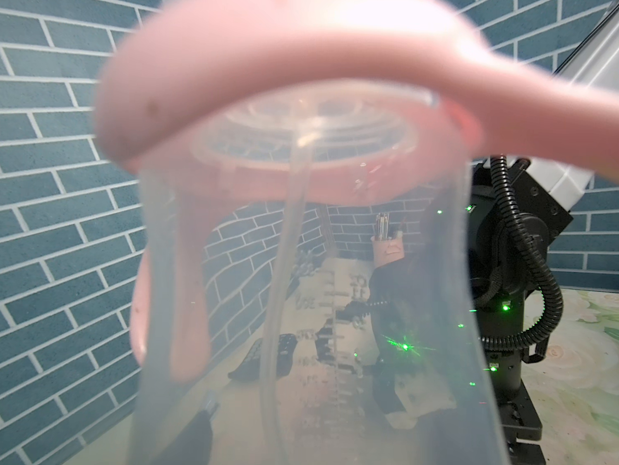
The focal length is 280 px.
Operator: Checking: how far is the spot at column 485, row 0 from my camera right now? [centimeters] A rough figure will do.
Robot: Roughly 64 centimeters.
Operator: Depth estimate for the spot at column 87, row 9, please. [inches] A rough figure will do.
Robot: Roughly 21 inches.
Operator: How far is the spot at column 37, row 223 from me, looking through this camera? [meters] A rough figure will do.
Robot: Roughly 0.46 meters.
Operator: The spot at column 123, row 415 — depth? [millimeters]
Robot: Roughly 505 millimeters.
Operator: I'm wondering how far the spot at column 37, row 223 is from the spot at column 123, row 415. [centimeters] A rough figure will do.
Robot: Roughly 34 centimeters.
